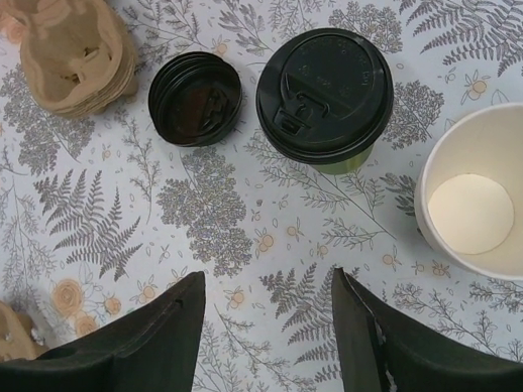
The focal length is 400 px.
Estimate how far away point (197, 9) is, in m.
0.41
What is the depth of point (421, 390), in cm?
6.1
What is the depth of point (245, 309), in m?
0.37
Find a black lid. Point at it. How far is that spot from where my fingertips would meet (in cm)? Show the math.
Where the fingertips would meet: pixel (268, 281), depth ≈ 14.9 cm
Black lid: pixel (324, 95), depth ≈ 24.8 cm
Ahead = object depth - fingertip depth = 24.8 - 14.9 = 9.9 cm
Right of the fingertips ≈ 3.4 cm
Down from the fingertips ≈ -10.4 cm
Straight-line distance = √(ahead² + right² + down²) = √(9.9² + 3.4² + (-10.4)²) = 14.8 cm
